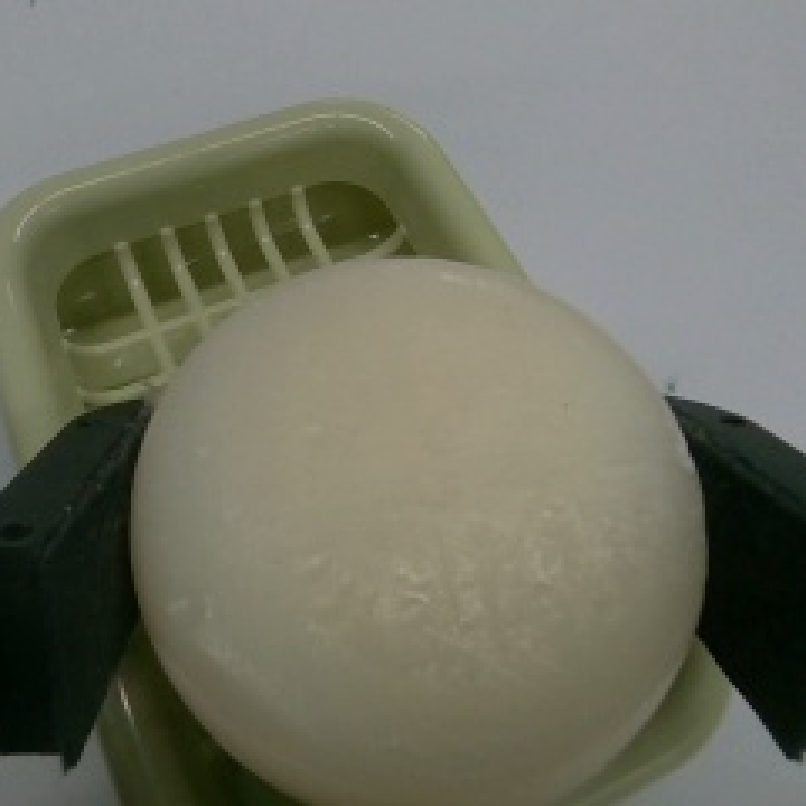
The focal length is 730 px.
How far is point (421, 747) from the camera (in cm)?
6.4
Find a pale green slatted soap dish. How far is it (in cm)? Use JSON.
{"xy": [129, 250], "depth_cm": 13.5}
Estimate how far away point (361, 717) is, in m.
0.064
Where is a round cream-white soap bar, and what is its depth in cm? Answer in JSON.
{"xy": [421, 539], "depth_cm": 6.9}
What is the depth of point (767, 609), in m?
0.075
